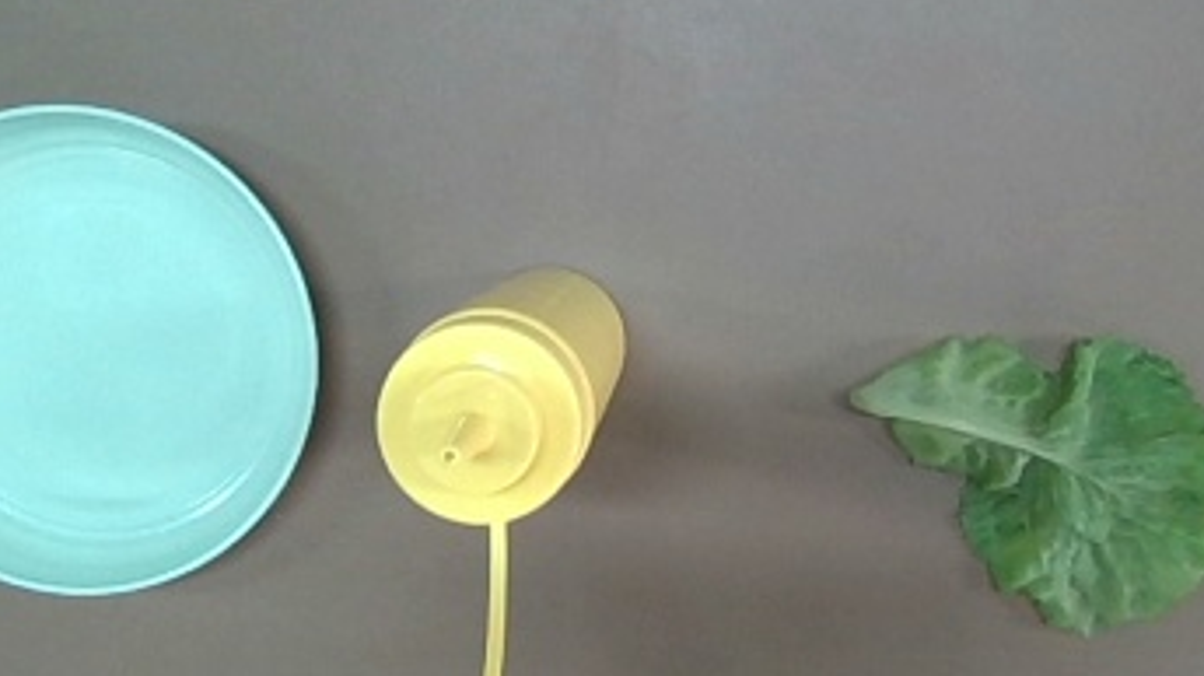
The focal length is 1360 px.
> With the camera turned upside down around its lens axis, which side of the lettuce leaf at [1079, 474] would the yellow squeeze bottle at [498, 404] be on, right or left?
Right
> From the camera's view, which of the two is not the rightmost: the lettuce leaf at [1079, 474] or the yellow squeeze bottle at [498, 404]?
The yellow squeeze bottle
